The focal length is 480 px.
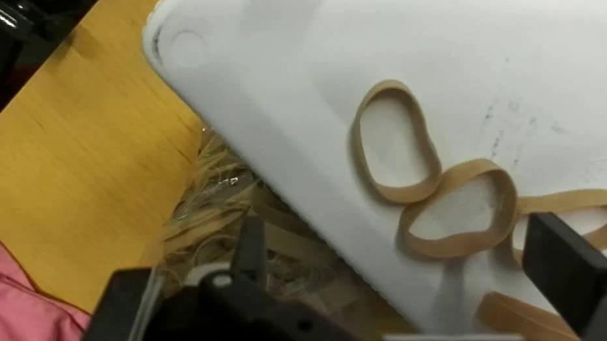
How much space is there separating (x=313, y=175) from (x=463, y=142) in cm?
6.3

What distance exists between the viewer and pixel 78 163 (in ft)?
1.316

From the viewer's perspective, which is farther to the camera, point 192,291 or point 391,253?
point 391,253

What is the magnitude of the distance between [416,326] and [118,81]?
0.924ft

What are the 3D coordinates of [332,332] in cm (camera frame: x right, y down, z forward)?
(0.5, 3.0, 8.6)

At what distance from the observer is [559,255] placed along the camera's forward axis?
0.447 ft

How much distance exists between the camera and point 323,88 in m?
0.189

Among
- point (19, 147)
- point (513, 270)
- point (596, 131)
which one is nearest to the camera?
point (596, 131)

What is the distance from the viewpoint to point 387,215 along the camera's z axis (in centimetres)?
20.5

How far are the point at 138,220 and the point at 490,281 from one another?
30.4 centimetres

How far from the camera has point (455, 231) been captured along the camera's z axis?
207 mm

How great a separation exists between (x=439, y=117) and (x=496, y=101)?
2.2 centimetres

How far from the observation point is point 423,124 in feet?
0.617

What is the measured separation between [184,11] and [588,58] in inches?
5.91

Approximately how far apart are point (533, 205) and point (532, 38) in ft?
0.222

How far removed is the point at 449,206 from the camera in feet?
0.663

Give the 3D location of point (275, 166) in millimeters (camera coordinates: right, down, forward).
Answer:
(-12, -2, 200)

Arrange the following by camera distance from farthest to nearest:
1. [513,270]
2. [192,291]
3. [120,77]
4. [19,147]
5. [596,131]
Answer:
[19,147], [120,77], [513,270], [596,131], [192,291]

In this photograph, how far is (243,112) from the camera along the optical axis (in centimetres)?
19.3

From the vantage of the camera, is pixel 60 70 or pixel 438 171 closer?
pixel 438 171

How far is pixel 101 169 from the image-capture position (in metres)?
0.401

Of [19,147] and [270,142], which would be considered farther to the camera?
[19,147]

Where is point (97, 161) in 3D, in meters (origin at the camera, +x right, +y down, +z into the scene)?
(-0.170, -0.007, 0.399)
